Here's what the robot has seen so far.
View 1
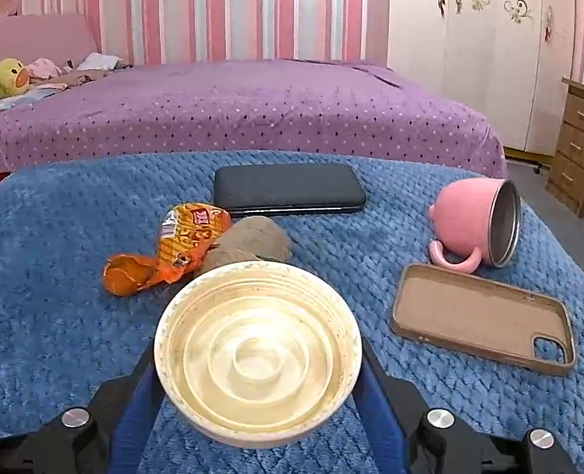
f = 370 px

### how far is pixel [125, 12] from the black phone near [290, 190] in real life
Just about 2.975 metres.

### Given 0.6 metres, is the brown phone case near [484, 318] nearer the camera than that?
yes

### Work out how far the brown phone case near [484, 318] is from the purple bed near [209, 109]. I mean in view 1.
approx 0.910 metres

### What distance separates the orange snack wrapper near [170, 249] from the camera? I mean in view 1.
Around 0.301 metres.

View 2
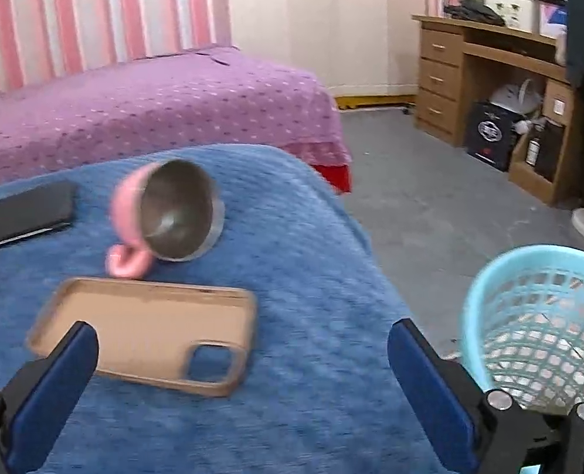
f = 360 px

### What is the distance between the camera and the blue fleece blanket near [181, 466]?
The camera is 0.143 metres from the blue fleece blanket near [181, 466].

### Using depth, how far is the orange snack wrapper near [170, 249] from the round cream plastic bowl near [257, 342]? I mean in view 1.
About 0.216 metres apart.

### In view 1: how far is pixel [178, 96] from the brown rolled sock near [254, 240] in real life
Estimated: 0.939 metres.

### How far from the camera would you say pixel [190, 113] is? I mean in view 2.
Maybe 0.899 metres.

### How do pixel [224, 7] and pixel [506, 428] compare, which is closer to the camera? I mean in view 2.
Pixel [506, 428] is closer.

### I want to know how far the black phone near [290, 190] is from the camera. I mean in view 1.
The black phone near [290, 190] sits about 0.376 metres away.

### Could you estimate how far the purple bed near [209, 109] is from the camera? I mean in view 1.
The purple bed near [209, 109] sits about 0.966 metres away.

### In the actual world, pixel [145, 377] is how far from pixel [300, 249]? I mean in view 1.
About 0.233 metres, straight-line.

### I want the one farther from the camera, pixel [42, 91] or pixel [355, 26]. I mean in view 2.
That would be pixel [355, 26].

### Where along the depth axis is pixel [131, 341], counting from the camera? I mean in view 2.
Around 0.205 metres.

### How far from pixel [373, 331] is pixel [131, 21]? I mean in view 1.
Somewhere around 3.126 metres.

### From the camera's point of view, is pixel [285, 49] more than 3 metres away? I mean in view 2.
no

